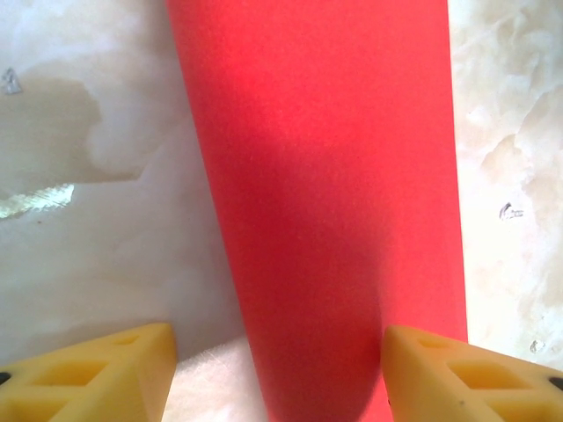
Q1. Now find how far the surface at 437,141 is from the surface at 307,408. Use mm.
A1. About 89 mm

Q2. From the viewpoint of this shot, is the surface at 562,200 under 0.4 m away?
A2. Yes

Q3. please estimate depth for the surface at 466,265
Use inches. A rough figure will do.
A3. About 5 in

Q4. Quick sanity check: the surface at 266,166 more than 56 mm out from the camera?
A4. Yes

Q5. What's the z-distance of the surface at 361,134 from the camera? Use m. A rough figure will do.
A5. About 0.09 m

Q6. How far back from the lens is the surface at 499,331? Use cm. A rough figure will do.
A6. About 15 cm

